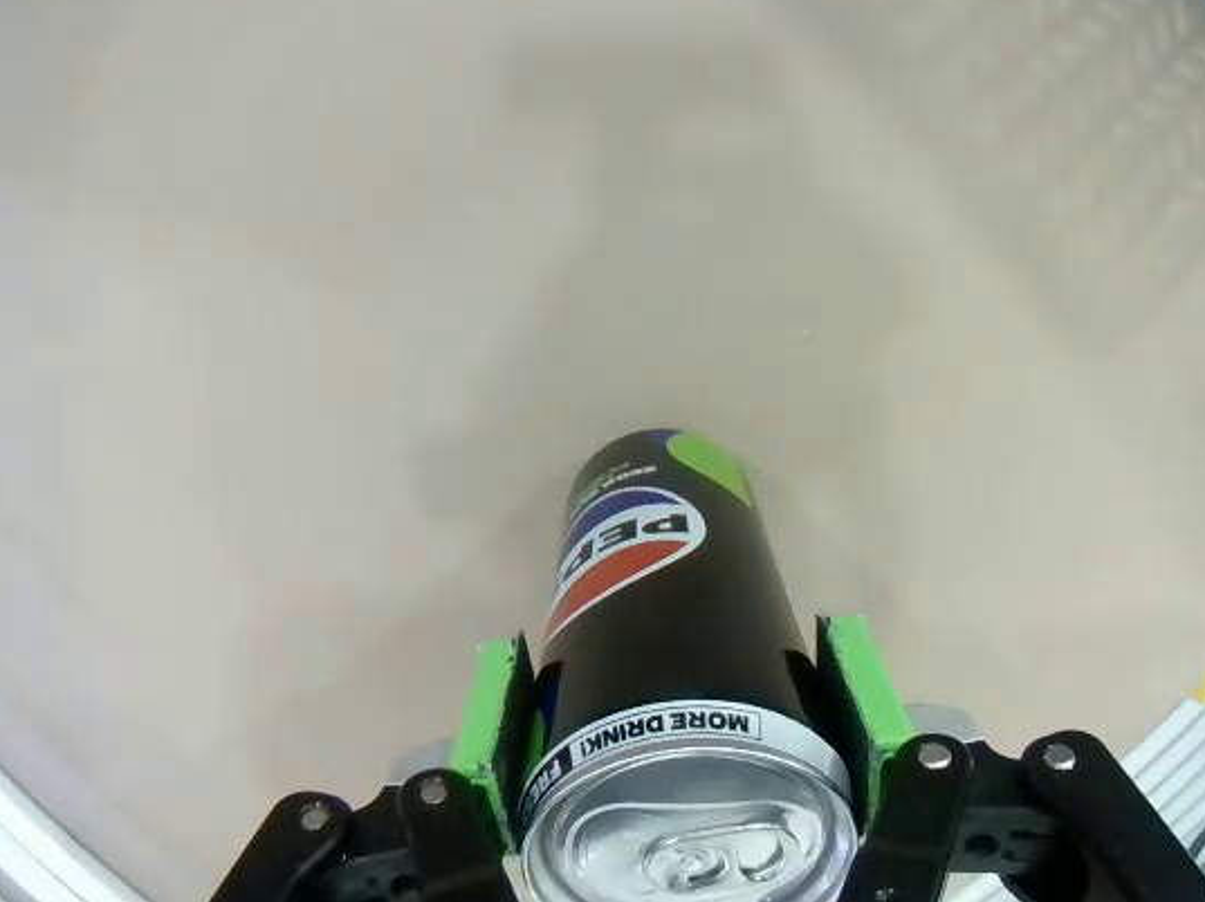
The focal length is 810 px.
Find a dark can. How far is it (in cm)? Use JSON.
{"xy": [683, 811], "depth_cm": 10.5}
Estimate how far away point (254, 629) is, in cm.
25.8
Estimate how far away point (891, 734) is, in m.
0.11
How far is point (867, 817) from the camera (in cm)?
10.8
